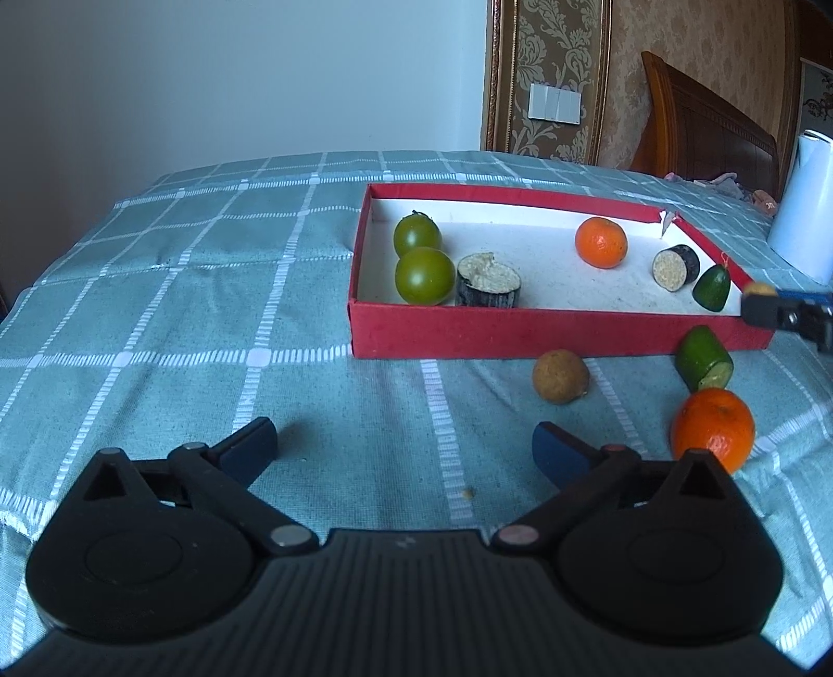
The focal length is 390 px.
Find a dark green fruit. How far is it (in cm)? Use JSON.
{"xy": [415, 231], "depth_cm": 24.5}
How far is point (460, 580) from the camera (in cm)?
5.0
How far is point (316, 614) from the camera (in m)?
0.04
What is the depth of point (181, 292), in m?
0.24
